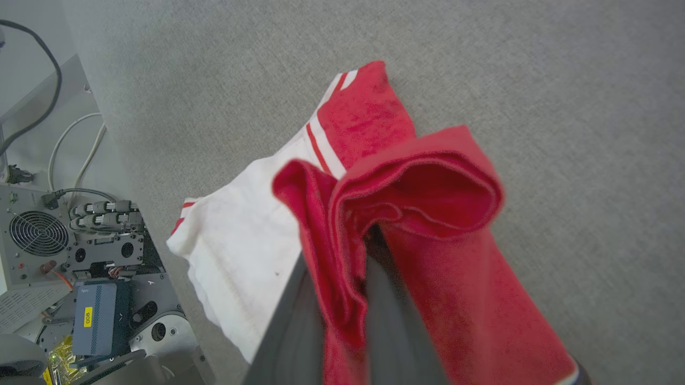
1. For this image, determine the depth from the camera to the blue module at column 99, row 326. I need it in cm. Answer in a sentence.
From the lens, the blue module at column 99, row 326 is about 40.3 cm away.
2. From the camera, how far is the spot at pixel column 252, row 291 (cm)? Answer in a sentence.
Looking through the camera, the spot at pixel column 252, row 291 is about 15.6 cm away.
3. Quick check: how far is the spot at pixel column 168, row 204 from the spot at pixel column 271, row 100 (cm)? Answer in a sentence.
The spot at pixel column 271, row 100 lies at a distance from the spot at pixel column 168, row 204 of about 11.8 cm.
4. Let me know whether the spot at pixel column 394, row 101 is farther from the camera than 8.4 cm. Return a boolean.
True
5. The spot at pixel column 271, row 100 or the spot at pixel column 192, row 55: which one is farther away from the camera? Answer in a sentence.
Of the spot at pixel column 271, row 100 and the spot at pixel column 192, row 55, the one with the larger depth is the spot at pixel column 192, row 55.
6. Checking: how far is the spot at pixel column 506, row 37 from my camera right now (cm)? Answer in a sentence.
The camera depth at the spot at pixel column 506, row 37 is 16.9 cm.
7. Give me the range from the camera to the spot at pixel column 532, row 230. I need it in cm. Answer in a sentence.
The camera depth at the spot at pixel column 532, row 230 is 14.0 cm.
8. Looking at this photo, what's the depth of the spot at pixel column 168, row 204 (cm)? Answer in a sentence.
The camera is separated from the spot at pixel column 168, row 204 by 20.7 cm.
